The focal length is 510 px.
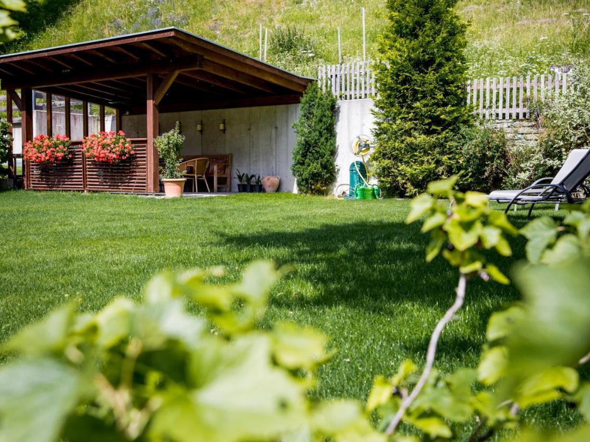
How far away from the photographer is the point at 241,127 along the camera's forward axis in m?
13.4

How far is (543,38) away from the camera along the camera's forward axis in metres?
15.2

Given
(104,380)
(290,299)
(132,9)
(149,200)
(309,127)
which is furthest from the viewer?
(132,9)

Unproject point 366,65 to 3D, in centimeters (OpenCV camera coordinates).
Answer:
(162, -353, 1159)

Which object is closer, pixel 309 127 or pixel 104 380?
pixel 104 380

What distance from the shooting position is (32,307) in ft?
8.57

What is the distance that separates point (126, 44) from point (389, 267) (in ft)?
25.4

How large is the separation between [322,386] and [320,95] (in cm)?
1011

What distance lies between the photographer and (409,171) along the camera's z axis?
9.84 metres

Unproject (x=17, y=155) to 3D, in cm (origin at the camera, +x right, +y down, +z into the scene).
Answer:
(-657, -156, 1213)

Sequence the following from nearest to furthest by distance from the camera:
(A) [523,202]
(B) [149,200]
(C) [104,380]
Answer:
(C) [104,380]
(A) [523,202]
(B) [149,200]

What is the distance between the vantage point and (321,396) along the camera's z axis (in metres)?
1.67

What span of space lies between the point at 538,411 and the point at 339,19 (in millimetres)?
24278

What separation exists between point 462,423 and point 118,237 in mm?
4101

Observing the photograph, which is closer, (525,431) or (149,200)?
(525,431)

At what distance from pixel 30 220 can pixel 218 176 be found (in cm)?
734

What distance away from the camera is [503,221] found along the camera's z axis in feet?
2.29

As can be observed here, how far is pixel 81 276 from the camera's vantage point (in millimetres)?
3245

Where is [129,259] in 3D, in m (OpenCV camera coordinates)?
(-1.20, 0.28, 3.73)

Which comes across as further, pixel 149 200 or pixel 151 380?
pixel 149 200

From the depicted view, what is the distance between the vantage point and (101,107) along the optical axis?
14833mm

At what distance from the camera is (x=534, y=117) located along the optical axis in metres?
9.62

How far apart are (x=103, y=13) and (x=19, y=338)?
3525cm
